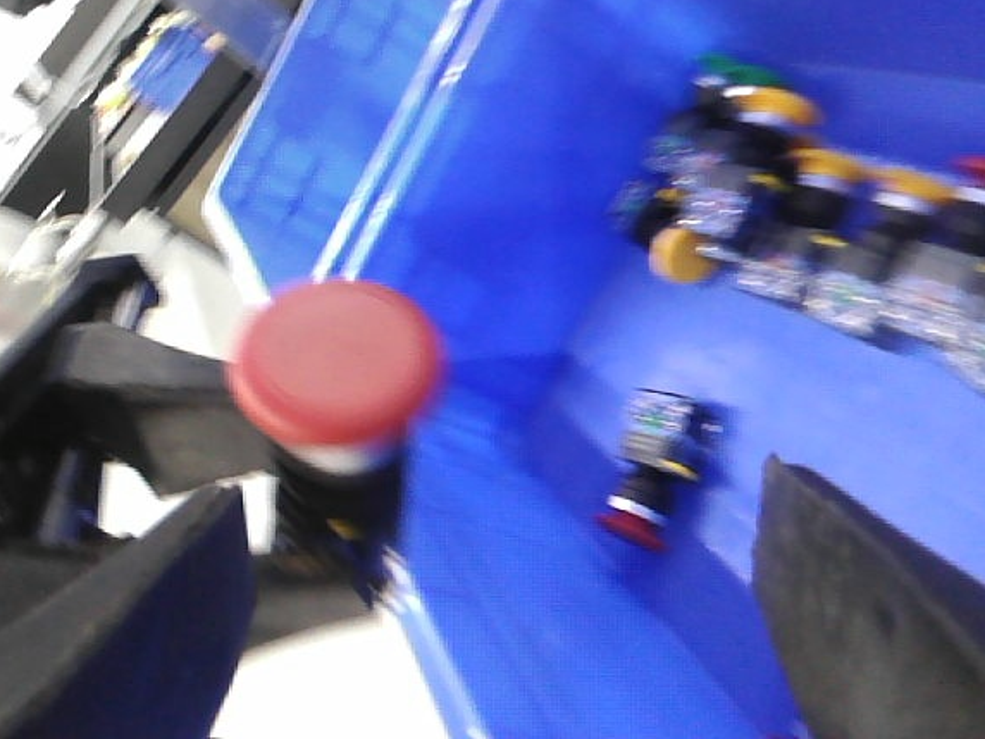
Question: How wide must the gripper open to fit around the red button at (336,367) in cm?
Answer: 3.8

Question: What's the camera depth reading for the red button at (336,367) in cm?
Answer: 15.2

